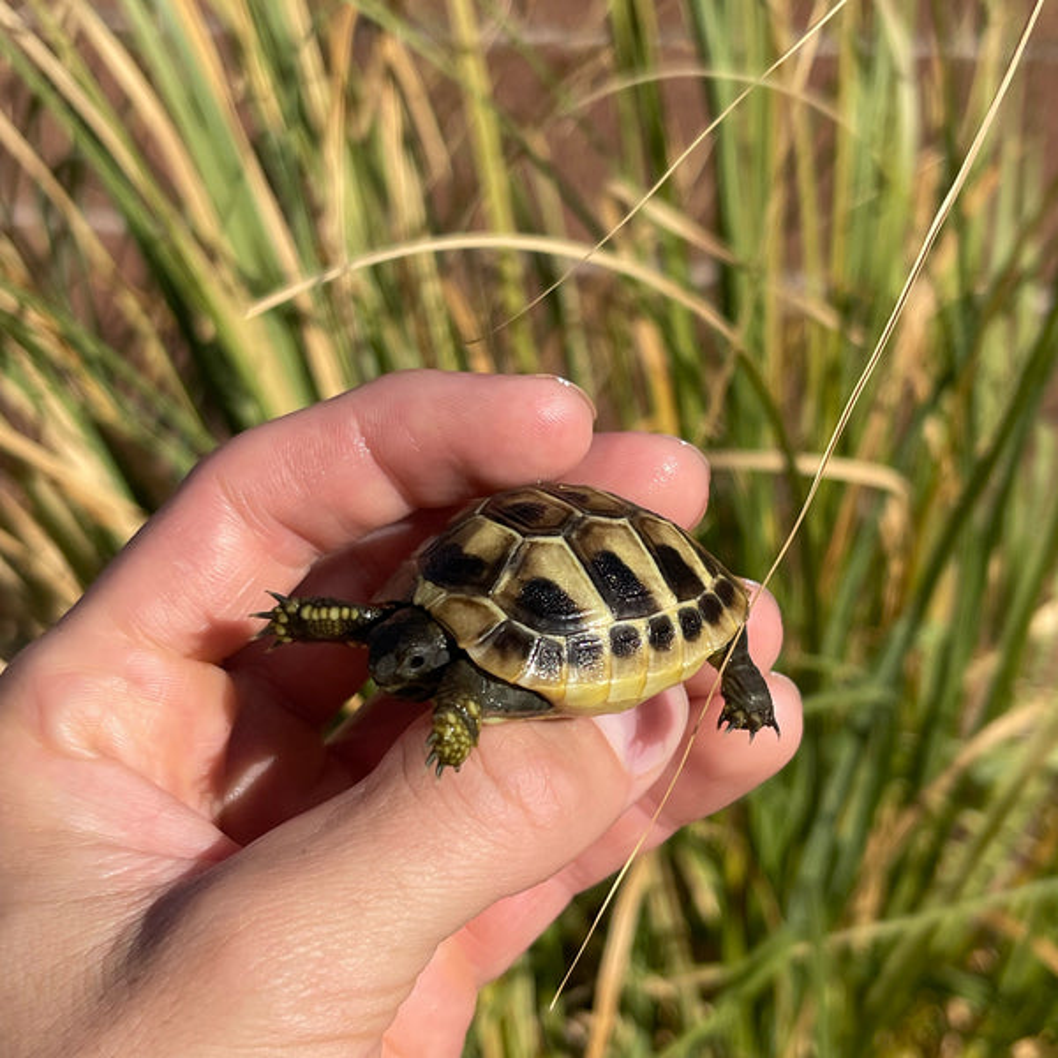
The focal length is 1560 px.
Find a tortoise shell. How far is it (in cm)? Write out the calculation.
Pixel: (577, 596)
Opposite edges: (415, 561), (739, 628)
Apparent size = √((739 − 415)² + (628 − 561)²) = 331 px
Physical size ≈ 4.2 cm
Distance = focal length × physical size / apparent size = 1560 × 4.2 / 331 = 19.8 cm
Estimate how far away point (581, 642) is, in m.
0.193
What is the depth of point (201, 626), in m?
0.207
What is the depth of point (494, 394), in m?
0.203
